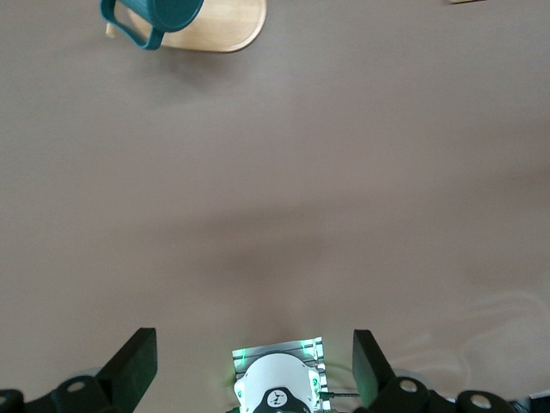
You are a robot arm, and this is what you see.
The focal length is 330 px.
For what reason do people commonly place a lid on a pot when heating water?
A lid retains heat, which allows the water to boil sooner.
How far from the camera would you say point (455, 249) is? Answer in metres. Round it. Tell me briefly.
Maybe 0.69 metres.
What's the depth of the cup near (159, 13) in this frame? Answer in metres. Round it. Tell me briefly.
Depth: 0.32 metres.
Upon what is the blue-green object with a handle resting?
It is resting on a light wooden board.
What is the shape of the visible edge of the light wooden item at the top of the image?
Rounded
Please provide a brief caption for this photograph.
Robot gripper above a mostly bare surface
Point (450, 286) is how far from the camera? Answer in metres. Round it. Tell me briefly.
Approximately 0.71 metres.
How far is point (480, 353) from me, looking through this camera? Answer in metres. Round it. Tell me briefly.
Approximately 0.77 metres.
